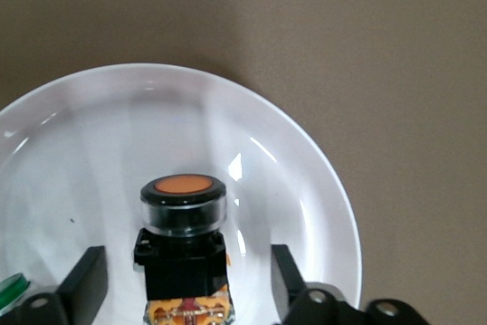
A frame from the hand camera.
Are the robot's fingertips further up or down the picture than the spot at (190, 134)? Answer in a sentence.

In the picture, the robot's fingertips appear further down.

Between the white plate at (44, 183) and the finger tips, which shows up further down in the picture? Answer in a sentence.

In the picture, the finger tips appear further down.

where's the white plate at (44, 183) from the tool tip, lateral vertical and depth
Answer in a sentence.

Getting the fingertips onto the white plate requires moving 6.4 centimeters to the left, 3.7 centimeters up and 0.3 centimeters back.

